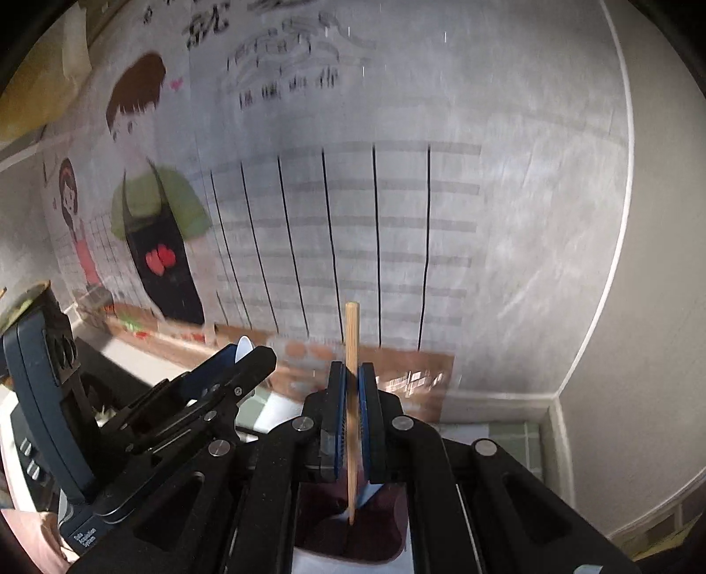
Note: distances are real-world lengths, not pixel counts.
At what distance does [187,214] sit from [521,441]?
1.547 feet

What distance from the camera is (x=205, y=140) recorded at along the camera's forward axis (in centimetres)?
20.6

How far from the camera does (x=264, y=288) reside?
28.4 centimetres

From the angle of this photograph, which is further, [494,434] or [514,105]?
[494,434]

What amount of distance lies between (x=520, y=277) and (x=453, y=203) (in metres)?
0.087

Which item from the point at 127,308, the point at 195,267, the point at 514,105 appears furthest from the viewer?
the point at 127,308

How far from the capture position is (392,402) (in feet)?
0.329

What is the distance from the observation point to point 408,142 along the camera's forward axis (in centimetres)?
17.2

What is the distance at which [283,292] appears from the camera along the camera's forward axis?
0.915ft

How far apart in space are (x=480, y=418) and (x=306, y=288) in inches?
10.09

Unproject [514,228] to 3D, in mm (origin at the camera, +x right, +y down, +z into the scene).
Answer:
(128, -56, 181)

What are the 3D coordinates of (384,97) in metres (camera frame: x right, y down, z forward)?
(0.023, -0.147, 0.157)

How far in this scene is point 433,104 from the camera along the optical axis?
15.0cm

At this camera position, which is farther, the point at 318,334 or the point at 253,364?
the point at 318,334

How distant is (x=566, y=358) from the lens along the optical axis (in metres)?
0.224

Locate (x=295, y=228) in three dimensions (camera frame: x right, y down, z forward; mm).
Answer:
(-51, -64, 235)

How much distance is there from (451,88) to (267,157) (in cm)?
16.0

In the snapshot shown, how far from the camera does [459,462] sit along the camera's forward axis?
6.9 centimetres

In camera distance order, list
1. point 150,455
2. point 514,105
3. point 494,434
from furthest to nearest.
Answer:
1. point 494,434
2. point 514,105
3. point 150,455

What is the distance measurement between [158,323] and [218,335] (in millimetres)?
173

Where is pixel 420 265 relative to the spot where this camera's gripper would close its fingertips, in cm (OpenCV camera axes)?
(5.7, -6.6, 9.4)

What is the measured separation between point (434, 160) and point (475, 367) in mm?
207

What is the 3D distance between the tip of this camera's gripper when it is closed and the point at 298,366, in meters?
0.225

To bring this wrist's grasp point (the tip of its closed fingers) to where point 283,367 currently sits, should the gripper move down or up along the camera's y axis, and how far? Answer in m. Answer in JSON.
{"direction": "down", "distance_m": 0.053}

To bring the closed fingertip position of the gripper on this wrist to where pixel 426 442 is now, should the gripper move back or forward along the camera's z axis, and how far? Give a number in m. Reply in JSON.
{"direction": "back", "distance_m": 0.057}

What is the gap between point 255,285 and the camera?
286mm

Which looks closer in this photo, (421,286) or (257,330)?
(421,286)
